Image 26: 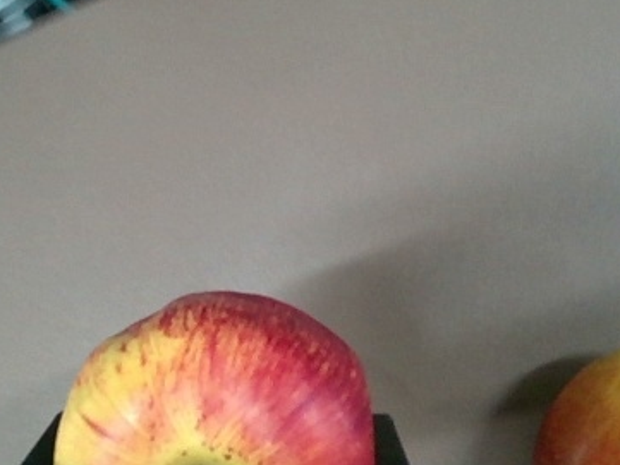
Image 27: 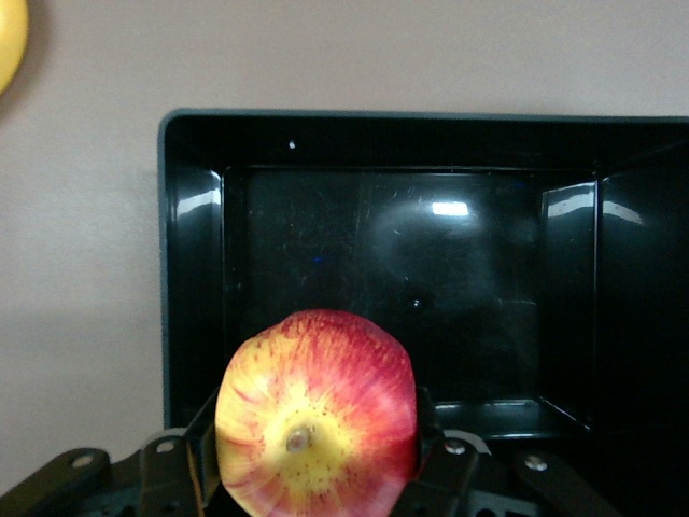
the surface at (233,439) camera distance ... 12.2 centimetres
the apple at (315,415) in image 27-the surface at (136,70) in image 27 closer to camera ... the apple at (315,415) in image 27
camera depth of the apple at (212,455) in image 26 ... 12.0 centimetres
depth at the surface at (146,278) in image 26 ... 28.1 centimetres
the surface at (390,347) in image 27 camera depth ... 13.5 centimetres
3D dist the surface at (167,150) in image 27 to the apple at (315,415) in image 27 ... 16.2 centimetres
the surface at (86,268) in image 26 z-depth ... 28.5 centimetres
